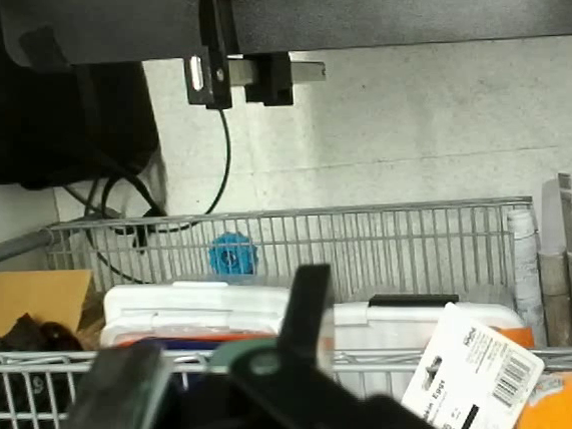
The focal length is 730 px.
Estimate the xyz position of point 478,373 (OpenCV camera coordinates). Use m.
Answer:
(0.126, 0.105, 0.470)

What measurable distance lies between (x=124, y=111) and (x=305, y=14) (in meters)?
0.86

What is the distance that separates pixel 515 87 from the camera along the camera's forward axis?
3.679 feet

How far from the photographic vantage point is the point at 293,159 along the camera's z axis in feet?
4.19

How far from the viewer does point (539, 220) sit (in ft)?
3.29

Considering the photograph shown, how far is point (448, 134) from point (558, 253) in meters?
0.29

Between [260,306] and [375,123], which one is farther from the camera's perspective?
[375,123]

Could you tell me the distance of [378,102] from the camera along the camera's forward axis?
1206mm

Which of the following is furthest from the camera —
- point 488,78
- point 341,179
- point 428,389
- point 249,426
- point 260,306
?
point 341,179

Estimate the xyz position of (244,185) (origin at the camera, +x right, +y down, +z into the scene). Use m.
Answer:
(-0.069, -0.050, 1.318)

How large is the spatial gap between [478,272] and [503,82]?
304 mm

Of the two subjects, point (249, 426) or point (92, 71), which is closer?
point (249, 426)

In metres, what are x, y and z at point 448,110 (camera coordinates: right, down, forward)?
(0.262, -0.169, 1.166)

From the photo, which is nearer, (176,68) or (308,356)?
(308,356)

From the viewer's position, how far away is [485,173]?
1161 mm

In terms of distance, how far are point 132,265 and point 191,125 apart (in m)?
0.28

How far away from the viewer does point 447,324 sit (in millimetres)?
482

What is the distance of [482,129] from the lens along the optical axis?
45.34 inches

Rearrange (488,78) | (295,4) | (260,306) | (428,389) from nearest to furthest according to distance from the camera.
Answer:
1. (295,4)
2. (428,389)
3. (260,306)
4. (488,78)

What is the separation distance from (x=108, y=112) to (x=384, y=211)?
463 millimetres

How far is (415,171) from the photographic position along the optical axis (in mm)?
1203

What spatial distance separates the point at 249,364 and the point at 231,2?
0.38 meters

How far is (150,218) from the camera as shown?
1347mm
